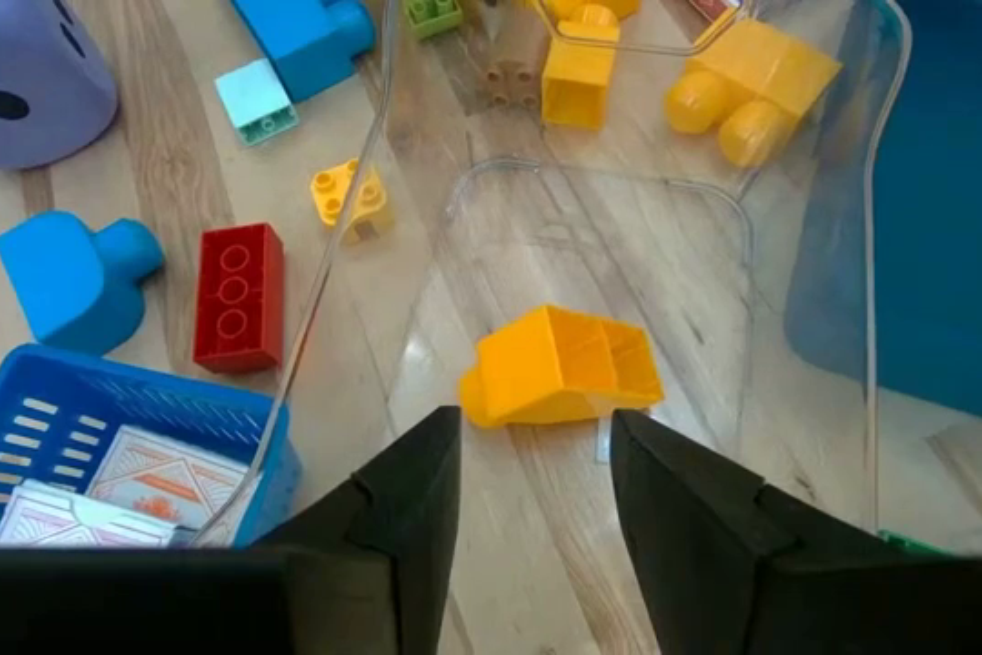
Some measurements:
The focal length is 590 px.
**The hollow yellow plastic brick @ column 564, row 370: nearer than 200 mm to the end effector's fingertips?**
yes

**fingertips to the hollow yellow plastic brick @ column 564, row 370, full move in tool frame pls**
Move 17 mm to the right, 26 mm down and 87 mm forward.

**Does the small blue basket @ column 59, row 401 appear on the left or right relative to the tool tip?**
Should be left.

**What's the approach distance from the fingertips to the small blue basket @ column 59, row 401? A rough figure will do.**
111 mm.

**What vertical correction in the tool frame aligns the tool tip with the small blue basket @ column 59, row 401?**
The up/down offset of the small blue basket @ column 59, row 401 from the tool axis, in the gripper frame, is 51 mm down.

